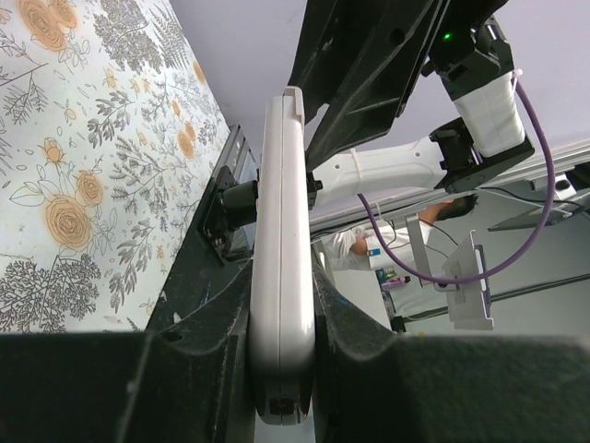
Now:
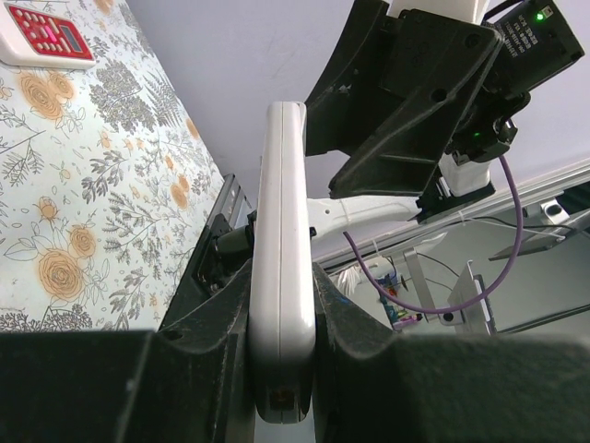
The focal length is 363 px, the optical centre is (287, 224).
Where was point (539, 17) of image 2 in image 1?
out of view
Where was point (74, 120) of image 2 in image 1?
[78, 53]
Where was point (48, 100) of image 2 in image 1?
[49, 28]
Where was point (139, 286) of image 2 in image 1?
[146, 238]
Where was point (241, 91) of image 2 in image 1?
[253, 35]
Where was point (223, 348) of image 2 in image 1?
on the gripper
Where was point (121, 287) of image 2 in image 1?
[128, 238]
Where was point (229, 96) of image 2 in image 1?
[239, 39]
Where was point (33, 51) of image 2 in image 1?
out of view
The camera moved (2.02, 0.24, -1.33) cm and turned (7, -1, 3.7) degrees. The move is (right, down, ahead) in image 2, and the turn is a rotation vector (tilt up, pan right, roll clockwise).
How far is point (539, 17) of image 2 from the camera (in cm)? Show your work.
In image 1: out of view, so can't triangulate
Estimated depth ≈ 23.7 cm
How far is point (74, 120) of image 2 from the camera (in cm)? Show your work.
In image 1: (78, 53)
Lens distortion: small
With the camera's turn undone = (78, 53) rotated by (-7, 1, -3.7) degrees = (87, 118)
Disparity in x = 87 - 74 = 13 px
Pixels from centre = 87 - 287 = -200 px
Depth = (focal length × move right - pixels from centre × move ahead) / disparity = (363 × 2.02 - (-200) × (-1.33)) / 13 = (733.26 - 266) / 13 = 467.26 / 13 = 35.9 cm
